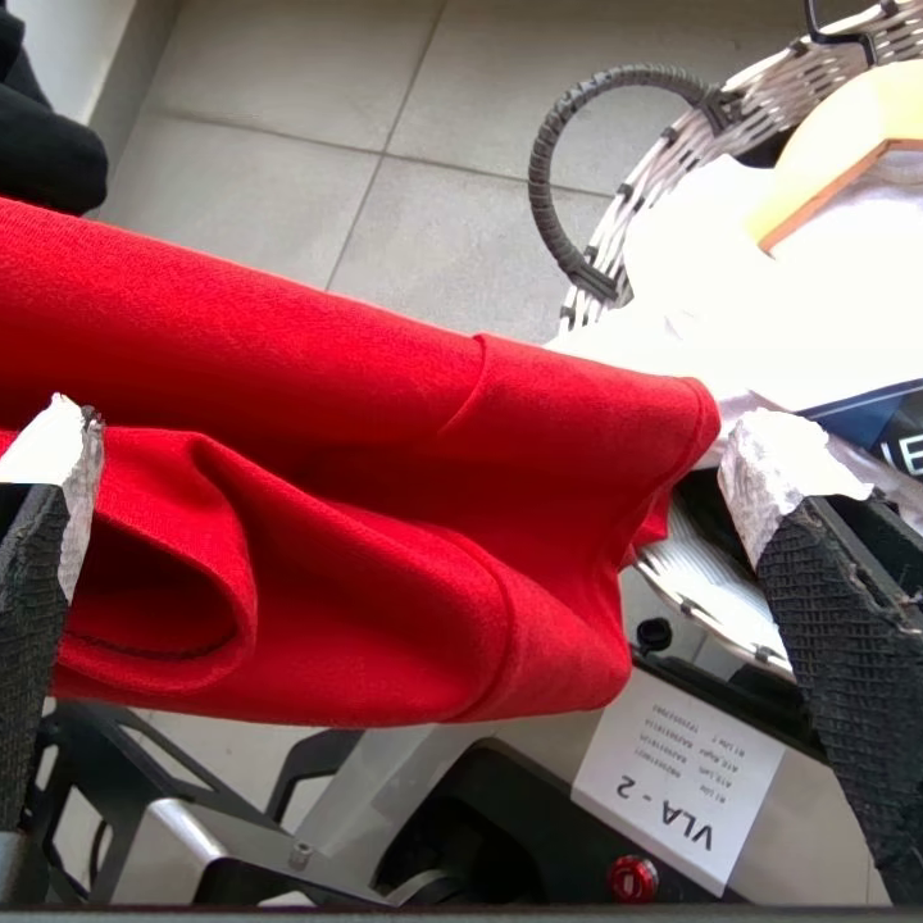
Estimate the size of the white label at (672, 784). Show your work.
True size ≈ 9.9 cm
Edges: (641, 845), (713, 708)
Apparent size = √((713 − 641)² + (845 − 708)²) = 155 px
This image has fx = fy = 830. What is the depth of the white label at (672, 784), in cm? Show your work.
Distance = focal length × true size ÷ apparent size = 830 × 9.9 ÷ 155 = 53.0 cm
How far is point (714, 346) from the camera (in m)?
0.450
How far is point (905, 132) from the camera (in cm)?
41.0
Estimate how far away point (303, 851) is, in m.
0.447
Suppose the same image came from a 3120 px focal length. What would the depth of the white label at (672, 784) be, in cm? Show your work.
Distance = focal length × true size ÷ apparent size = 3120 × 9.9 ÷ 155 = 199.3 cm
